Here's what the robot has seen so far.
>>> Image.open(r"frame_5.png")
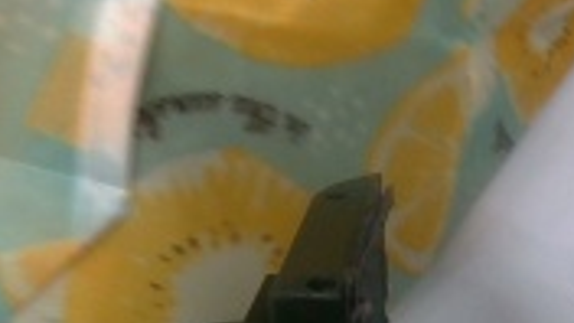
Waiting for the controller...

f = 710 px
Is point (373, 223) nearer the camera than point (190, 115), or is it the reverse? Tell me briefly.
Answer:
Point (373, 223) is nearer.
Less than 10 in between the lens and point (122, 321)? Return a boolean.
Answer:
True
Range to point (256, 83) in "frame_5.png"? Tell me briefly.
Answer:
Maybe 4.7 in.
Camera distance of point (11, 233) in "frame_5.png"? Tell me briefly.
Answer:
4.4 in from the camera.
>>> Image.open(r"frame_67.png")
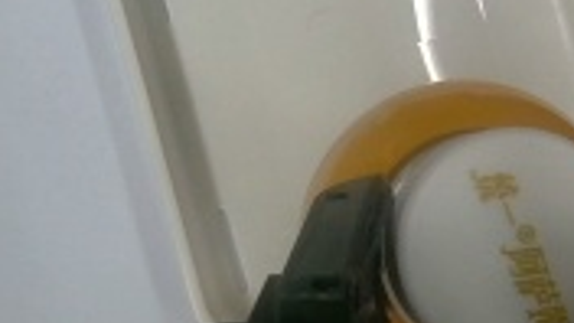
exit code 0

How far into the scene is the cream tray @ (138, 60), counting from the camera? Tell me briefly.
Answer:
Somewhere near 11.1 in.
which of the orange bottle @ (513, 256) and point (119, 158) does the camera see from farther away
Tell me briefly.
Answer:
I think point (119, 158).
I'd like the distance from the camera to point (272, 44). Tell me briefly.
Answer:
Looks like 12.2 in.
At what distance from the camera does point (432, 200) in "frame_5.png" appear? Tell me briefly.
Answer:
Its depth is about 5.4 in.
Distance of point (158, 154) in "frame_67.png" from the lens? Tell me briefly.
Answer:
10.7 in or so.
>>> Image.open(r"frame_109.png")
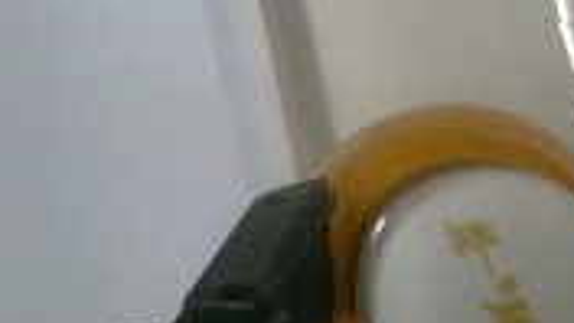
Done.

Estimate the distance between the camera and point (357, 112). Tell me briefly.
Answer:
Close to 9.8 in.
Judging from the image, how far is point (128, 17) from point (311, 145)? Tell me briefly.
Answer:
Roughly 3.1 in in a straight line.
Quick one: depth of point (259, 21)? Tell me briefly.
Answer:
Roughly 9.0 in.
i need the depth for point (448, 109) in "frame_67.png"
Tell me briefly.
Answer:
Roughly 4.9 in from the viewpoint.
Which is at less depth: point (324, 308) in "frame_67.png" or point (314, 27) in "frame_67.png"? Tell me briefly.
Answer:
Going with point (324, 308) in "frame_67.png".
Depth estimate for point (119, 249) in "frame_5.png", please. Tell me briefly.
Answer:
Around 4.5 in.
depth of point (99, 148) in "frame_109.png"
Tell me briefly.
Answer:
That's 10.2 in.
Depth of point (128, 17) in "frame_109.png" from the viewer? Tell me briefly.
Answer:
About 10.4 in from the camera.
